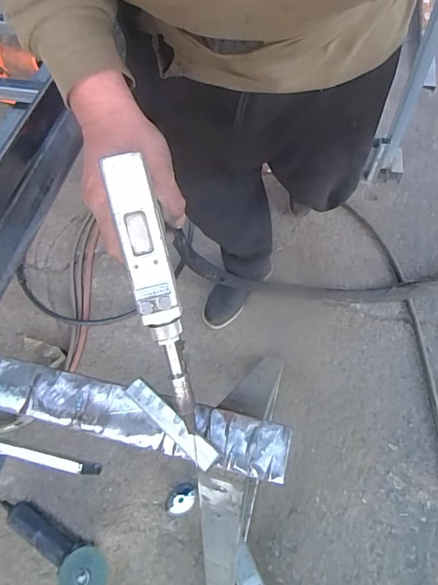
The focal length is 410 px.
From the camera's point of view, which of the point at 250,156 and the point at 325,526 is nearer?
the point at 250,156

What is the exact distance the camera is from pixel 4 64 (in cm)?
136.2

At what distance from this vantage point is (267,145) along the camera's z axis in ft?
1.948

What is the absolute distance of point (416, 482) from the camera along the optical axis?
3.291 ft

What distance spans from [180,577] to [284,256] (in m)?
0.855

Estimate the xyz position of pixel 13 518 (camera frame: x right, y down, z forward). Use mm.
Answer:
(-461, 505, 1009)

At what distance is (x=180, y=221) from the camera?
398mm

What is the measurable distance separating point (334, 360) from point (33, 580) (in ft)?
2.862

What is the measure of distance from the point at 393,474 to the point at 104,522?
697 mm

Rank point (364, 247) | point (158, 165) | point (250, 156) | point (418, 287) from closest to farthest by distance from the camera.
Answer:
point (158, 165)
point (250, 156)
point (418, 287)
point (364, 247)

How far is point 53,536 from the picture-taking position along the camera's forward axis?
1.002 meters

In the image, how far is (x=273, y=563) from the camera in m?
0.973

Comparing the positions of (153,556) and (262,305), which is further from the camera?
(262,305)

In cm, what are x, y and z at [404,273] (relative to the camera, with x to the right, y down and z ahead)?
(55.7, -6.0, 120.1)

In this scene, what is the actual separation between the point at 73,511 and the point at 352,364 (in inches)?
30.95

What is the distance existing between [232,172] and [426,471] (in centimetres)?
86.7

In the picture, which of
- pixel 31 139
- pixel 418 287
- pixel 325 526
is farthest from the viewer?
pixel 418 287

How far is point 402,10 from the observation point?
43.0cm

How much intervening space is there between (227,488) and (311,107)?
1.562 ft

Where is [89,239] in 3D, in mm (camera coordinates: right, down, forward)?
(-425, -181, 1365)

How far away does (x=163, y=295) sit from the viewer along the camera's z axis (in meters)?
0.327

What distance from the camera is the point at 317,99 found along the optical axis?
526 millimetres

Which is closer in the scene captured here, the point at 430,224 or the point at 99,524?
the point at 99,524
